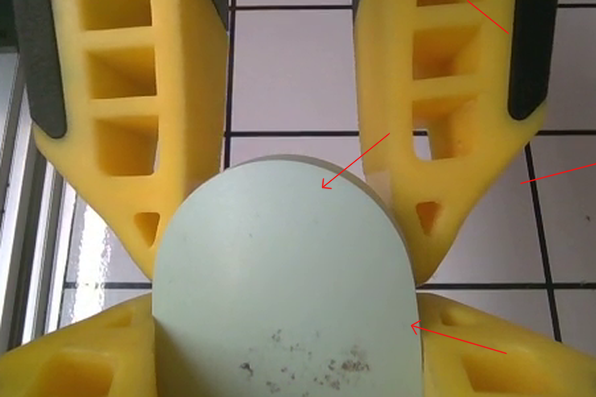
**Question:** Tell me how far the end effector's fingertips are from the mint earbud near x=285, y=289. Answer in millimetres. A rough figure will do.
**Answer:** 21 mm

